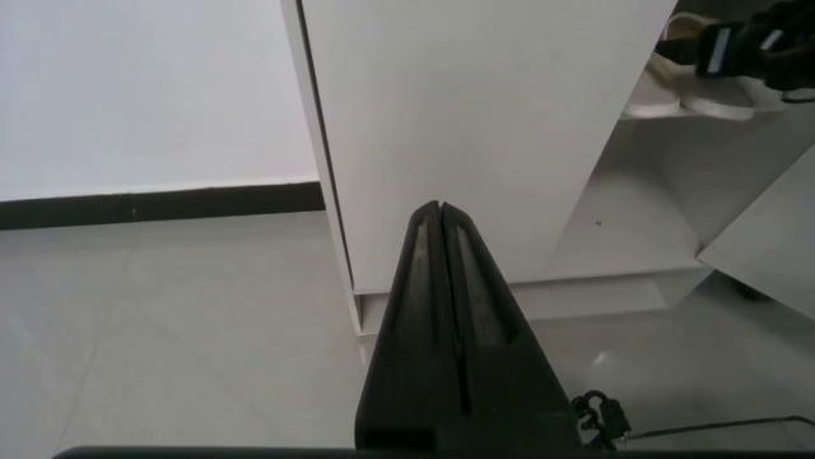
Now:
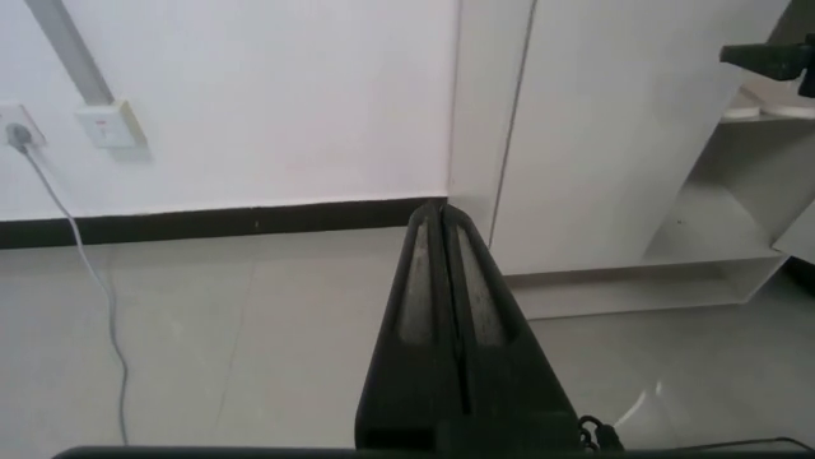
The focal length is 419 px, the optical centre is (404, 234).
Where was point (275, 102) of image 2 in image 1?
[106, 75]
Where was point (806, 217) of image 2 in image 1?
[737, 229]
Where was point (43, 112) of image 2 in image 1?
out of view
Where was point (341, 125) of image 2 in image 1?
[197, 102]
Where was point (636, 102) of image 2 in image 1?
[476, 101]
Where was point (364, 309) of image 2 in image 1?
[240, 312]
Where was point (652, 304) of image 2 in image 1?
[567, 312]
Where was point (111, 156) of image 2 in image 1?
out of view
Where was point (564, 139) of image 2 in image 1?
[388, 148]
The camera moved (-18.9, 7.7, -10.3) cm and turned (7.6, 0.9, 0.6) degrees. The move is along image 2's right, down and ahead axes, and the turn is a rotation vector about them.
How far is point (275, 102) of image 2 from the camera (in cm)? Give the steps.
Same point in image 1: (106, 75)
Lens distortion: small
Corrected for the turn = (106, 75) rotated by (-7.6, -0.9, -0.6) degrees = (107, 138)
Parallax in x = 107 - 275 = -168 px
Pixels from centre = 107 - 404 = -297 px
Depth = (focal length * move right - pixels from centre * move ahead) / parallax = (419 * (-18.9) - (-297) * (-10.3)) / (-168) = (-7919.1 - 3059.1) / (-168) = -10978.2 / (-168) = 65.3 cm
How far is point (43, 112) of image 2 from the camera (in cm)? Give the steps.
Same point in image 1: out of view, so can't triangulate
Estimated depth ~ 62.1 cm
